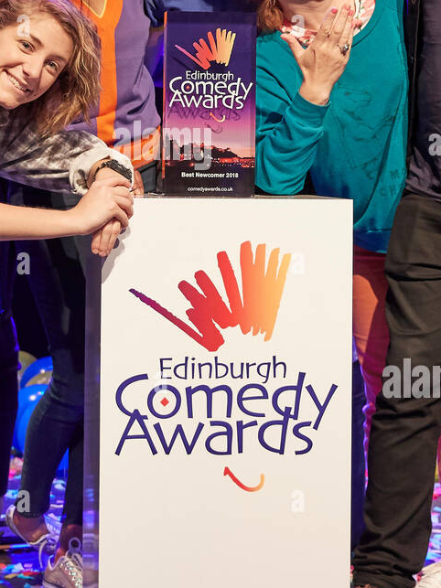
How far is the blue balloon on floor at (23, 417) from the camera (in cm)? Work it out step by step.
Endpoints: (41, 383), (58, 475)
Actual size: about 30.8 cm
Size in pixels = sqrt((58 - 41)^2 + (475 - 383)^2) = 94 px
Focal length: about 1260 px
Depth = focal length * actual size / size in pixels = 1260 * 30.8 / 94 = 412.9 cm
